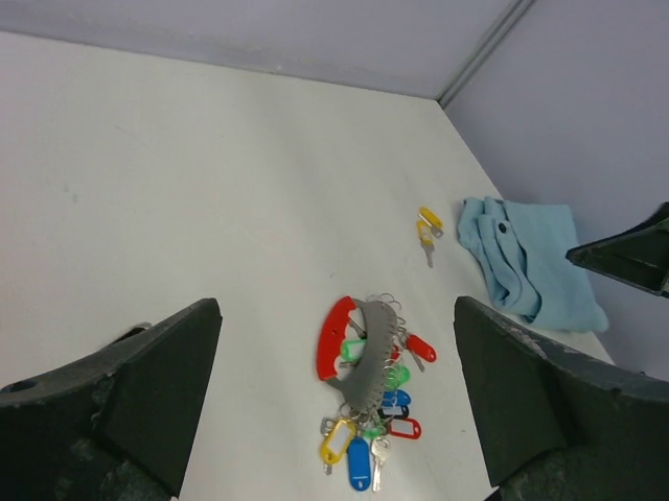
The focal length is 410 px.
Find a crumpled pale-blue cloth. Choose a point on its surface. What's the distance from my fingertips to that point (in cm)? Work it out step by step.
Where the fingertips would meet: pixel (334, 302), depth ≈ 14.9 cm
Crumpled pale-blue cloth: pixel (528, 260), depth ≈ 67.9 cm
Forward = object depth − fingertip depth = 67.9 − 14.9 = 53.0 cm
Right of the fingertips ≈ 31.5 cm
Down from the fingertips ≈ -0.1 cm
Straight-line distance = √(forward² + right² + down²) = √(53.0² + 31.5² + (-0.1)²) = 61.7 cm
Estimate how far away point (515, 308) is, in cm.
63.0
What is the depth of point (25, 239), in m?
0.37
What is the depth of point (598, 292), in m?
0.79
